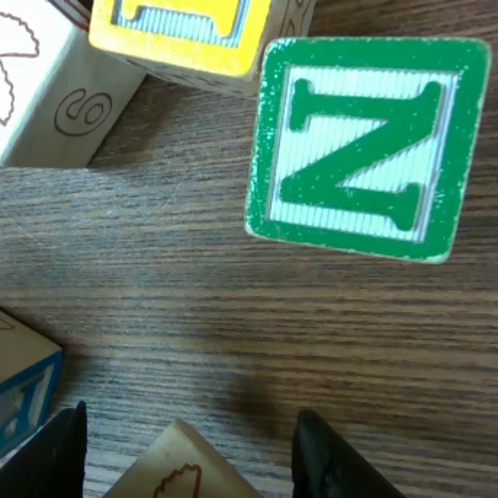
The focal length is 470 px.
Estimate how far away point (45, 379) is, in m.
0.12
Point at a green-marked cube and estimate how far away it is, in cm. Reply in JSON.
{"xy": [372, 102], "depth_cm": 6.5}
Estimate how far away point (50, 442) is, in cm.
7.6
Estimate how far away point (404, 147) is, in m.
0.06
